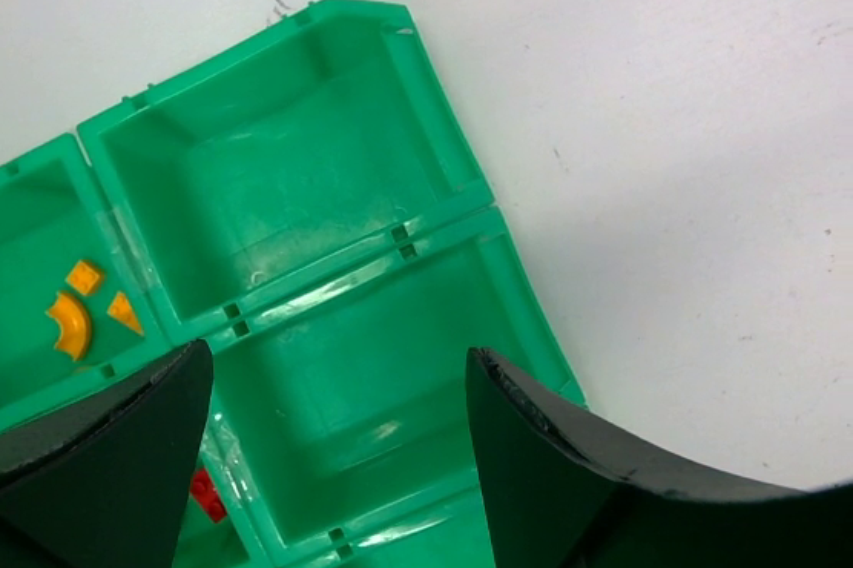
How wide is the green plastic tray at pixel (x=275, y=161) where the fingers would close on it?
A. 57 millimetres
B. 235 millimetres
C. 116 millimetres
C.
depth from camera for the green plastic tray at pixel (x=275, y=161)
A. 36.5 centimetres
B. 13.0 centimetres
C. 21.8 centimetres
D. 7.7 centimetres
A.
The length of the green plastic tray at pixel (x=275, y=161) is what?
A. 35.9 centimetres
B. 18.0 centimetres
B.
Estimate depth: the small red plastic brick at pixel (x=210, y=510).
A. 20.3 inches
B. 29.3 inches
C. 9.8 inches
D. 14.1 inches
D.
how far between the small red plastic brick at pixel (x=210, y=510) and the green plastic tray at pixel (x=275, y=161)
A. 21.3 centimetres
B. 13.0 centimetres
A.
